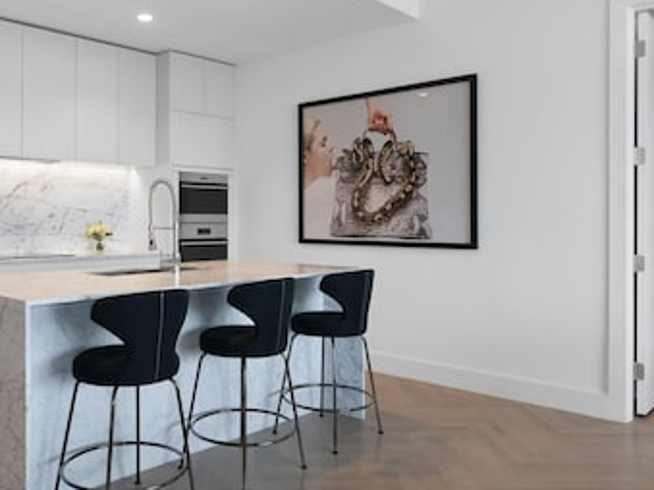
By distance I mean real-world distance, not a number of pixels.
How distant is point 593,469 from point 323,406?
4.68 ft

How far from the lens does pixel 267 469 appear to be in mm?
3185

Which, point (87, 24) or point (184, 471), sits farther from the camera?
point (87, 24)

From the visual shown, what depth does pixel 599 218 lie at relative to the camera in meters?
4.19

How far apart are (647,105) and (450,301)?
1.72 meters

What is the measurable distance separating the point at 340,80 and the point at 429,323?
1998mm

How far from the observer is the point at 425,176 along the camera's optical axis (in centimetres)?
491

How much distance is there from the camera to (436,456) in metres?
3.45

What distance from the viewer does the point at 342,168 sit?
5357 mm

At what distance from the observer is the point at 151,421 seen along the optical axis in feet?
10.4

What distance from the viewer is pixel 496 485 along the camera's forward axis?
3.13 metres

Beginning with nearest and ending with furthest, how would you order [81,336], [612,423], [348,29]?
[81,336], [612,423], [348,29]

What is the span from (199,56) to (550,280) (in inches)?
135

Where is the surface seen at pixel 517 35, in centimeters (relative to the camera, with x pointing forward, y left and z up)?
(443, -120, 134)

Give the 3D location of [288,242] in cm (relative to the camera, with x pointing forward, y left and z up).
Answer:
(577, 34, 3)

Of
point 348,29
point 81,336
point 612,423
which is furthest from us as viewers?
point 348,29

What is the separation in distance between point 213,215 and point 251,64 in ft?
4.60

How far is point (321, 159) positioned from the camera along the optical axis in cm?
548

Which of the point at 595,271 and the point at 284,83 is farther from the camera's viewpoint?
the point at 284,83

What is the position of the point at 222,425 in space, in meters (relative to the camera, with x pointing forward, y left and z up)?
(3.54, 0.55, -0.94)

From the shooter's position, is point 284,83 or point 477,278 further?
point 284,83

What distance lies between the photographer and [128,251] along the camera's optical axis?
5.78 metres

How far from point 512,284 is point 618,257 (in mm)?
673
